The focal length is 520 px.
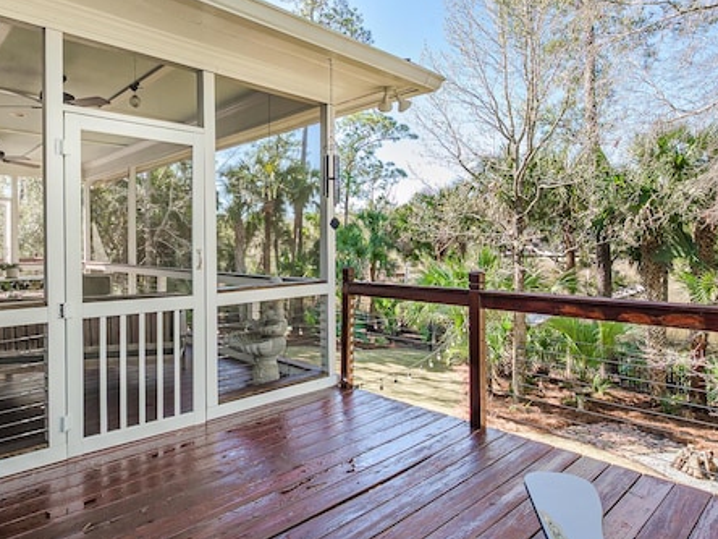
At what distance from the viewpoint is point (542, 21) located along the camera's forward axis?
264 inches

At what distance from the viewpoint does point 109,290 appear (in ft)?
10.4

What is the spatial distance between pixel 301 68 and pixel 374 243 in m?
6.35

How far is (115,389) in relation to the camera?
4.00 m

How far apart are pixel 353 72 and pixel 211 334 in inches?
89.3

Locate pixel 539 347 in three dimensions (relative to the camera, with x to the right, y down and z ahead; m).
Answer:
(2.28, 0.99, 6.87)

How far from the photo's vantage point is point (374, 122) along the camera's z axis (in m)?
13.7

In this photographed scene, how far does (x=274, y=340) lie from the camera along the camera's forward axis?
425 cm

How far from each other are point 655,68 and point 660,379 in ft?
12.0

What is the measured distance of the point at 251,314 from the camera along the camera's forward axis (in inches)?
160

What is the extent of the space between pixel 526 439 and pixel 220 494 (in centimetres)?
199

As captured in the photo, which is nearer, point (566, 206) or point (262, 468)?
point (262, 468)

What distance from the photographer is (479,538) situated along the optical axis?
2.31m

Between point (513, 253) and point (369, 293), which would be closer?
point (369, 293)

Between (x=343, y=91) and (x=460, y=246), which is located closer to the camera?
(x=343, y=91)

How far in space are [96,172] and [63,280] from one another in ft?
2.46

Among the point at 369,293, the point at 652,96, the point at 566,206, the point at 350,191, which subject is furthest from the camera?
the point at 350,191

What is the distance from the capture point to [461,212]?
8.05m

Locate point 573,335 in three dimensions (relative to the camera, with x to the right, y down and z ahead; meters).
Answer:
(2.38, 0.74, 6.05)

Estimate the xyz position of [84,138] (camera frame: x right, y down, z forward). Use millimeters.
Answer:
(-1659, -792, 2990)

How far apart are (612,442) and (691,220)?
2699mm

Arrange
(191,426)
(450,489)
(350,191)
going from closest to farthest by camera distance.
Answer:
(450,489), (191,426), (350,191)

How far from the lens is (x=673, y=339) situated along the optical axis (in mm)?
6473
